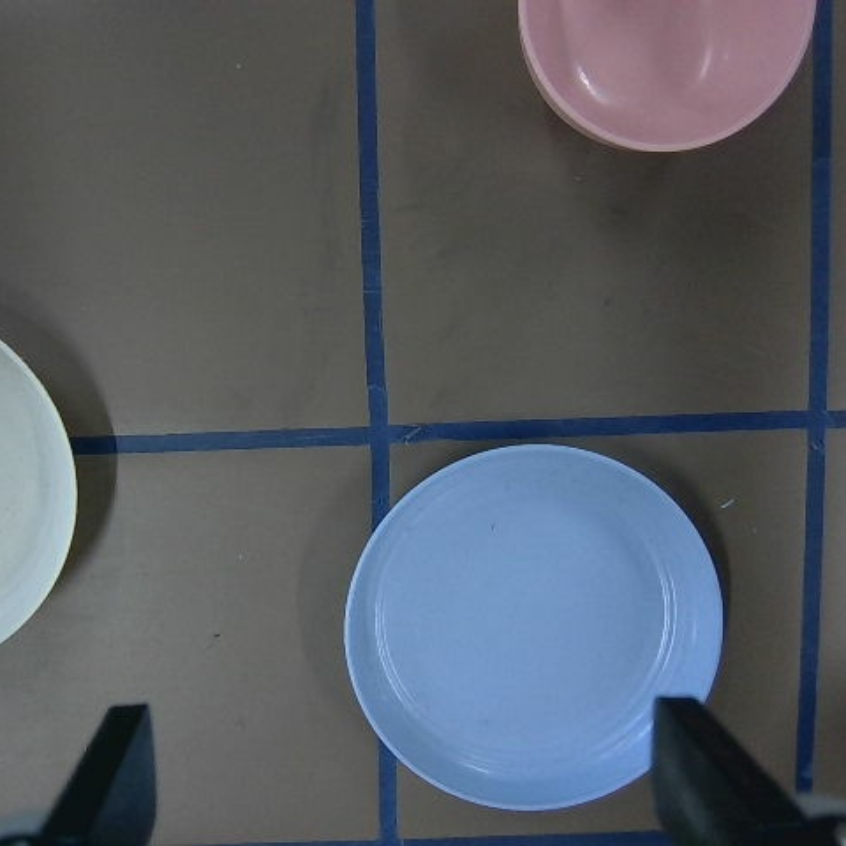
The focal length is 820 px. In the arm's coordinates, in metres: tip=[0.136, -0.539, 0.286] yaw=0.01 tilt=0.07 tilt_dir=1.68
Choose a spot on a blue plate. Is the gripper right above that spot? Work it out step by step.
Blue plate: at (533, 626)
Going straight down, the gripper lands at: (364, 506)
Gap right in the picture: about 0.092 m
Gap up in the picture: about -0.069 m
Picture right, in the arm's axes = (cos(yaw), sin(yaw)) = (cos(0.01), sin(0.01)) = (1.000, 0.010)
Picture up, in the arm's axes = (-sin(yaw), cos(yaw)) = (-0.010, 1.000)
Move = gap right * picture right + gap up * picture up = 0.092 * (1.000, 0.010) + (-0.069) * (-0.010, 1.000) = (0.093, -0.068) m
New position = tip + move = (0.136, -0.539) + (0.093, -0.068) = (0.229, -0.607) m
Length of the move = sqrt(0.093^2 + (-0.068)^2) = 0.115 m
Lined up (within 0.02 m)? 0.115 >= 0.02, so no
